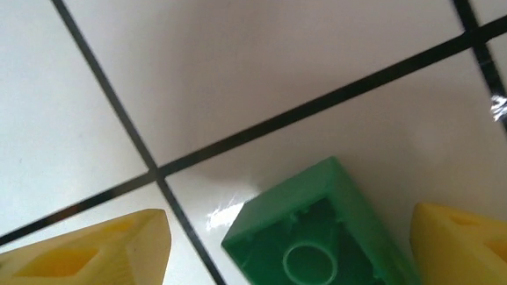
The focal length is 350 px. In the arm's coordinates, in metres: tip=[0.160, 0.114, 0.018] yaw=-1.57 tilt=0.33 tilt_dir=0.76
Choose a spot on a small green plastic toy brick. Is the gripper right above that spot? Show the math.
Small green plastic toy brick: at (321, 234)
Spot straight below the gripper: (288, 225)
Gap right in the picture ≈ 0.009 m
Gap up in the picture ≈ 0.004 m
Picture right, in the arm's axes = (cos(yaw), sin(yaw)) = (cos(-1.57), sin(-1.57)) = (0.001, -1.000)
Picture up, in the arm's axes = (-sin(yaw), cos(yaw)) = (1.000, 0.001)
Move = gap right · picture right + gap up · picture up = 0.009 · (0.001, -1.000) + 0.004 · (1.000, 0.001) = (0.004, -0.009) m
Target = tip + move = (0.160, 0.114) + (0.004, -0.009) = (0.164, 0.105) m
Length of the move = √(0.004² + (-0.009)²) = 0.010 m
Lined up (within 0.02 m)? 0.010 < 0.02, so yes
